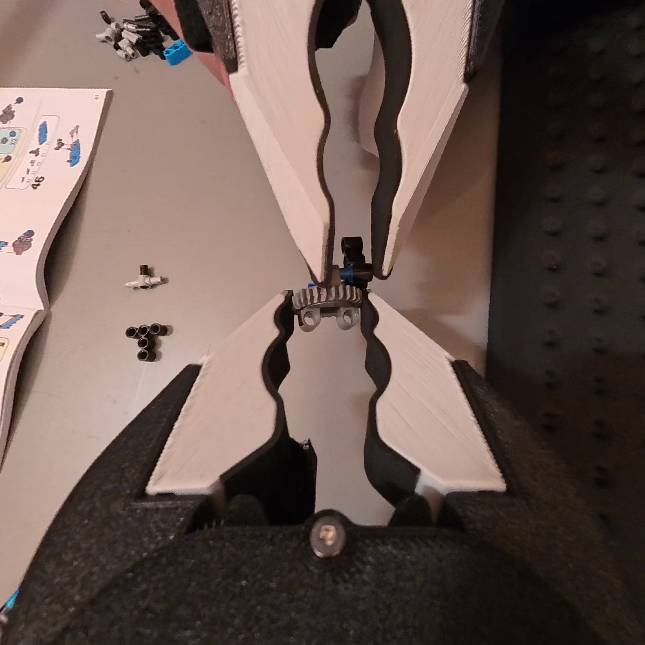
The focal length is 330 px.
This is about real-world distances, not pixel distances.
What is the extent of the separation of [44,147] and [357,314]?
11.65 inches

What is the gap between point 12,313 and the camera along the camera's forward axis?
0.751 feet

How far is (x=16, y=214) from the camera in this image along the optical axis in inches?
9.42

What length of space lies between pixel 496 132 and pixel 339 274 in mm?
186

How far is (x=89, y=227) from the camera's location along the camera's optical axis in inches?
9.65

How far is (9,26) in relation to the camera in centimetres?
30.2

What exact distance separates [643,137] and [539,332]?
13.7 centimetres

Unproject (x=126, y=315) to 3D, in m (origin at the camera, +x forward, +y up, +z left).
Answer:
(0.226, 0.005, 0.132)

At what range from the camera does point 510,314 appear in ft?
0.592

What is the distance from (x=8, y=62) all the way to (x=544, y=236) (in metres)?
0.445

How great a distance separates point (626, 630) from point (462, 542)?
2.3cm

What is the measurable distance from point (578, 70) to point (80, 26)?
0.392 m

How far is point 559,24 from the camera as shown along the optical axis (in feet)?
0.697

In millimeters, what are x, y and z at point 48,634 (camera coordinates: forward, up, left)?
(46, -43, 37)

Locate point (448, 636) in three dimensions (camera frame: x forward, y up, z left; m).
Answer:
(0.041, -0.040, -0.016)

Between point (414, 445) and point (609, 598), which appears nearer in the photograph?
point (609, 598)

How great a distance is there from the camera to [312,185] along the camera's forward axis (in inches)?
3.86

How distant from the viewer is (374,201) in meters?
0.115

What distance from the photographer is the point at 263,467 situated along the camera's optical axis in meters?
0.069

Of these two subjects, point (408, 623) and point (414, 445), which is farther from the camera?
point (414, 445)
